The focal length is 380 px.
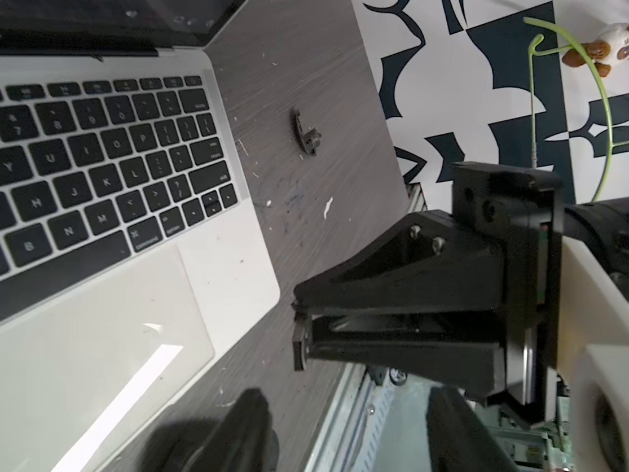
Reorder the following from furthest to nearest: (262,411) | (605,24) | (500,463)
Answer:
1. (605,24)
2. (262,411)
3. (500,463)

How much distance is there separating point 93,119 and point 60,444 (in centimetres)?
16.5

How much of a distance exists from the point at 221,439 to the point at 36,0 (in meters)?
0.208

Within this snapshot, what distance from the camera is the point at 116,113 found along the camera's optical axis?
243 mm

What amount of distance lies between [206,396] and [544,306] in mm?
244

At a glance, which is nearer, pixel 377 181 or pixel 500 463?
pixel 500 463

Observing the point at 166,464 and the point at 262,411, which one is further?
the point at 166,464

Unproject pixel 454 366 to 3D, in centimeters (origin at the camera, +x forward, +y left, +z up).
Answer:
(14.3, -5.3, -4.5)

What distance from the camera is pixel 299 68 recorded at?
1.443 ft

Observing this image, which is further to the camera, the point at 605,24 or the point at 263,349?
the point at 605,24

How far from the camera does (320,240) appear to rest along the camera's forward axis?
1.476ft

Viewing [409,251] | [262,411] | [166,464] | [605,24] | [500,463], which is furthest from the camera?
[605,24]

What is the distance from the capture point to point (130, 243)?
24.9 centimetres

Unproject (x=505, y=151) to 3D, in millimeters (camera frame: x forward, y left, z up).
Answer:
(694, -370, 154)

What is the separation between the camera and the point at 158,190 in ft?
0.877

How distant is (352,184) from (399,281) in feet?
1.327

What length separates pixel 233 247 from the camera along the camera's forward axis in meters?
0.321

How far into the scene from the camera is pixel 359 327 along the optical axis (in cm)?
15.2

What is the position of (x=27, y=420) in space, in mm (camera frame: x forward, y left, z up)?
(202, 137, -81)

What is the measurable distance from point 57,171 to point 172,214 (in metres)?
0.074

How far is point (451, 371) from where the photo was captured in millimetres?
144

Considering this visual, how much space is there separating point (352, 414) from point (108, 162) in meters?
0.379

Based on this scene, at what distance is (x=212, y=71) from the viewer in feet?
1.023
